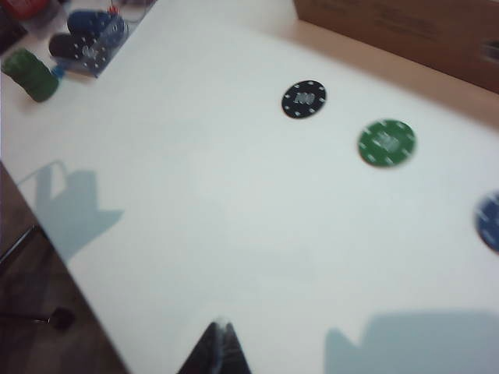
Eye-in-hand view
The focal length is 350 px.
<question>Reading the image from right to left, which do you come to first, the blue chip near (487, 212) or the black chip near (304, 99)? Return JSON.</question>
<answer>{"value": "the blue chip"}</answer>
<question>If the gripper closed right now aiming at the black chip near (304, 99), on which side of the black chip near (304, 99), from the camera's view, would the gripper close, left or right? Return JSON.</question>
<answer>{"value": "left"}</answer>
<question>If pixels are streamed from the bottom row upward, does the black chip near (304, 99) arrive before the blue chip near (487, 212)? Return JSON.</question>
<answer>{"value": "no"}</answer>
